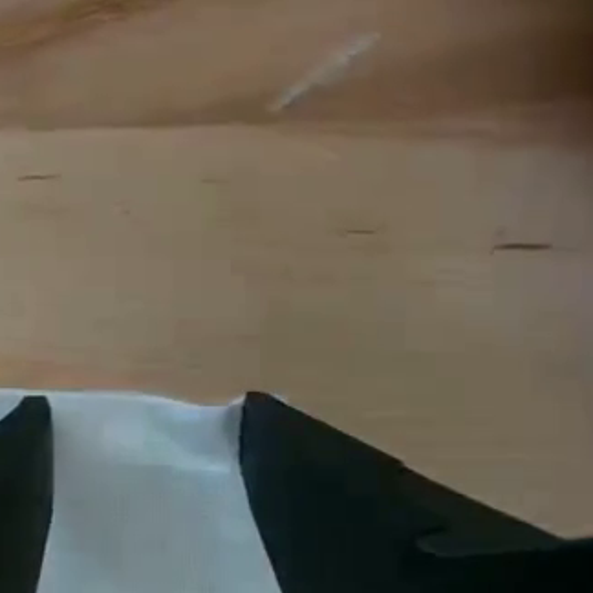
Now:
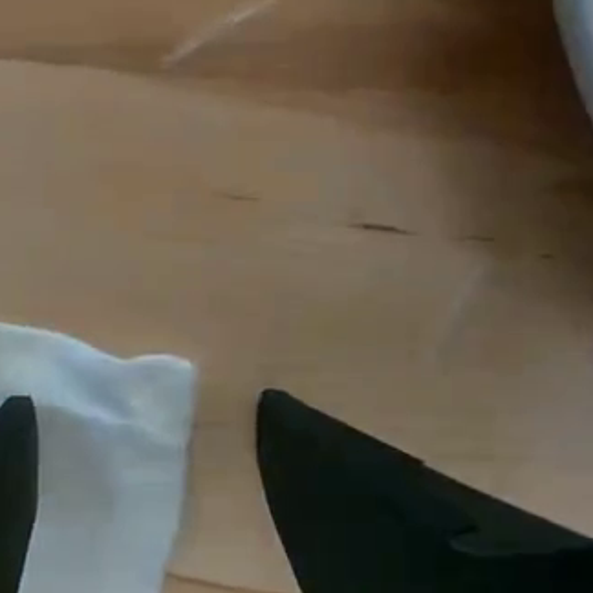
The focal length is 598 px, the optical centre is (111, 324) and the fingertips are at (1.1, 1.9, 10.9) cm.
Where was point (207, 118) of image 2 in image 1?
[319, 156]
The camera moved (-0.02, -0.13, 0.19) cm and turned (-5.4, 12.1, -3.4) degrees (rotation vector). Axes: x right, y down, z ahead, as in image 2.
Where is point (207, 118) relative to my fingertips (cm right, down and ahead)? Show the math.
Same point in image 1: (319, 156)
Lens distortion: small
With the camera's turn undone = (319, 156) rotated by (5.4, -12.1, 3.4) degrees = (200, 112)
Shift in x = 200 − 207 = -7 px, too small to triangulate
Depth ≈ 9.6 cm
Right of the camera = (x − centre x) × depth / focal length = (207 − 111) × 9.6 / 598 = 1.5 cm
Down from the camera = (y − centre y) × depth / focal length = (118 − 324) × 9.6 / 598 = -3.3 cm
From the fingertips = (right, down, depth) − fingertips = (1.5, -3.3, 9.6) − (1.1, 1.9, 10.9) = (0.4, -5.2, -1.3) cm
Between the fingers? no
